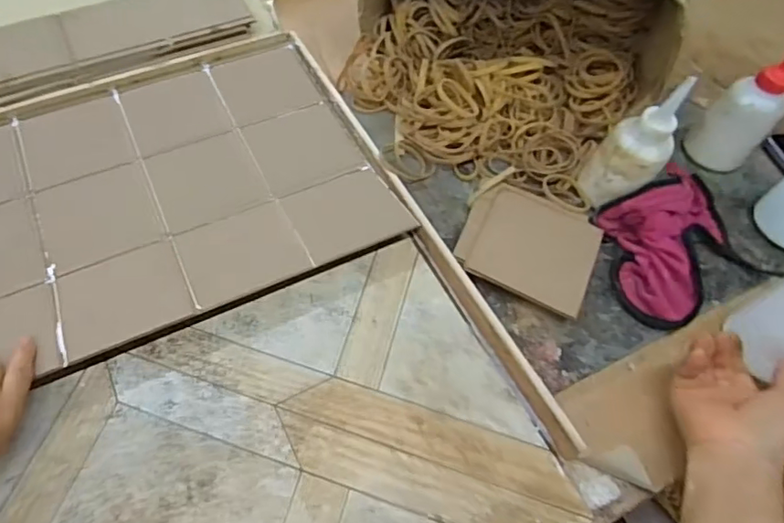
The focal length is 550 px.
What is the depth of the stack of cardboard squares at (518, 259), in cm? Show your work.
Edges: (466, 218), (593, 272)
True span ≈ 13.2 cm
Span in pixels = √((593 − 466)² + (272 − 218)²) = 138 px
Distance = focal length × true span ÷ span in pixels = 550 × 13.2 ÷ 138 = 52.6 cm
